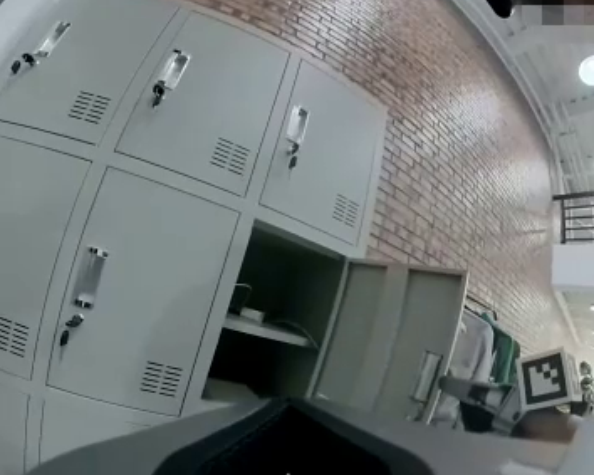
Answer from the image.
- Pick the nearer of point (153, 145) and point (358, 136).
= point (153, 145)
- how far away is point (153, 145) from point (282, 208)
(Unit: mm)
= 270
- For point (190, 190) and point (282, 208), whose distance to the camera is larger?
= point (282, 208)
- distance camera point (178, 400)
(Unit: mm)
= 369
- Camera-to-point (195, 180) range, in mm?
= 428
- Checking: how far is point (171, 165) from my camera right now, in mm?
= 409
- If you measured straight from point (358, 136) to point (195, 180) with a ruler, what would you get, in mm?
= 421
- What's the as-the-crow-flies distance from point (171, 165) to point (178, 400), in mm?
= 437
